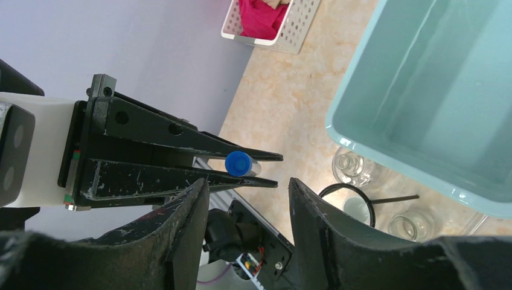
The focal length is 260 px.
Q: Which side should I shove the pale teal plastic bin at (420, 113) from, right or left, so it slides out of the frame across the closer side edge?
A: left
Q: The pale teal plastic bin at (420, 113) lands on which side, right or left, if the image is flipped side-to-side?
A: left
